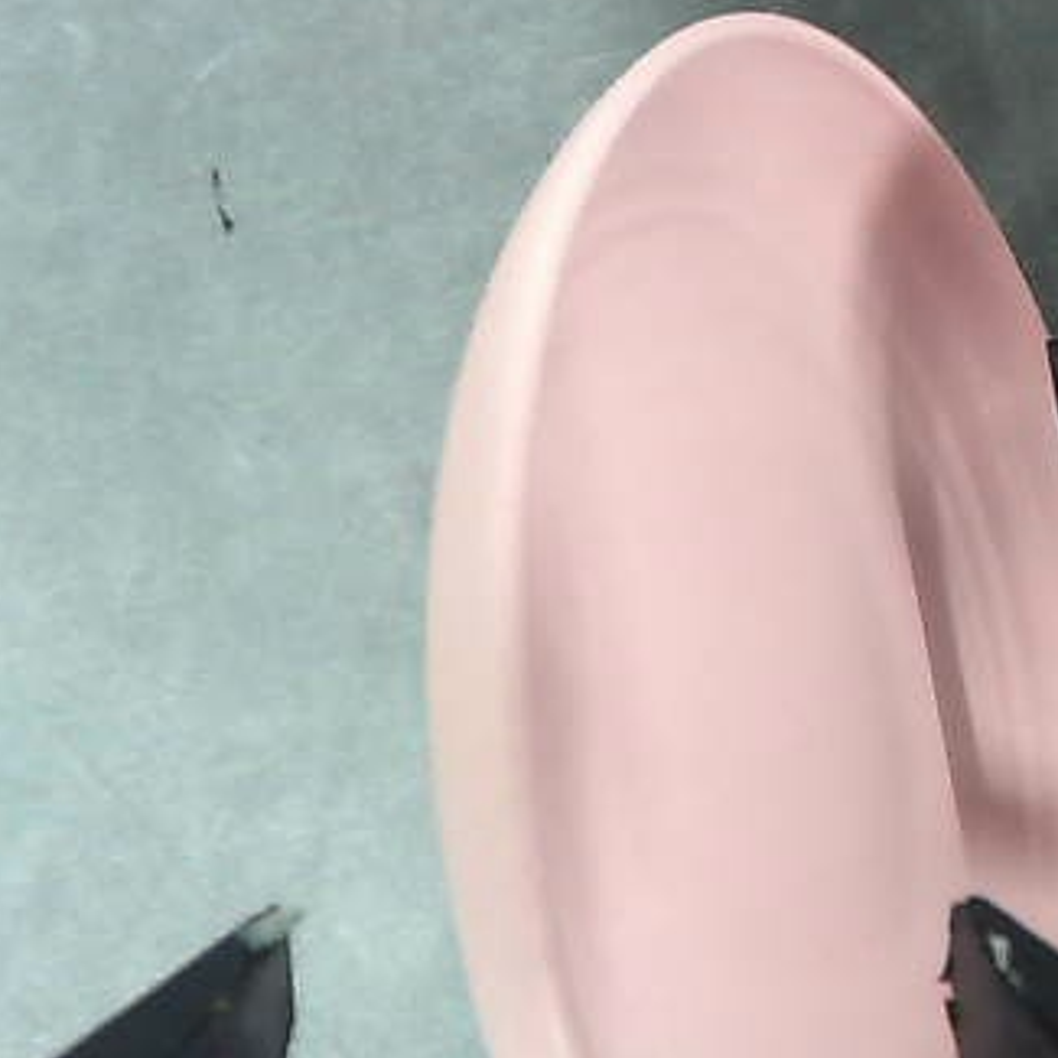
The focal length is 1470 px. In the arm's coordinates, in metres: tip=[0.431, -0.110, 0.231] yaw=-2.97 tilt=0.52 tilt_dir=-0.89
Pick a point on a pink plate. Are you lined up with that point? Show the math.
Pink plate: at (747, 695)
Where the gripper would land: (819, 855)
Error right in the picture ≈ -0.009 m
Error up in the picture ≈ 0.025 m
Picture right, in the arm's axes = (cos(yaw), sin(yaw)) = (cos(-2.97), sin(-2.97)) = (-0.985, -0.171)
Picture up, in the arm's axes = (-sin(yaw), cos(yaw)) = (0.171, -0.985)
Move = error right × picture right + error up × picture up = -0.009 × (-0.985, -0.171) + 0.025 × (0.171, -0.985) = (0.013, -0.023) m
New position = tip + move = (0.431, -0.110) + (0.013, -0.023) = (0.444, -0.133) m
Length of the move = √(0.013² + (-0.023)²) = 0.026 m
Lined up (within 0.02 m)? 0.026 ≥ 0.02, so no
